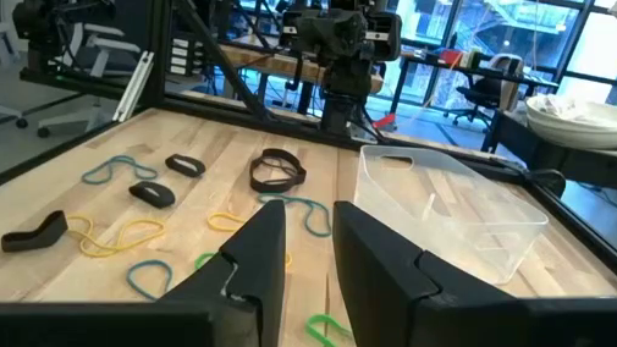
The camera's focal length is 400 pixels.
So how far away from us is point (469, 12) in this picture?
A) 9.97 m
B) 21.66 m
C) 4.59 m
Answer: C)
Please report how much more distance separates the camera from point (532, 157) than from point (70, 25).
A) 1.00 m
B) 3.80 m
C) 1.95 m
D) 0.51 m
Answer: D)
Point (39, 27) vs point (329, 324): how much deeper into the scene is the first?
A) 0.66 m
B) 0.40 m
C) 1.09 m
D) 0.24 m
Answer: B)
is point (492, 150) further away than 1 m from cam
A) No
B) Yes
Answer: B)
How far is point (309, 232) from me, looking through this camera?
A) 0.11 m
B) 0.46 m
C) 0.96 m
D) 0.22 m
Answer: B)
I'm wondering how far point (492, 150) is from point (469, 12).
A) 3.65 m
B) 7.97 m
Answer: A)
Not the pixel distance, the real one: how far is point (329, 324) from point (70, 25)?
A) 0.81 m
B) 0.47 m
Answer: A)
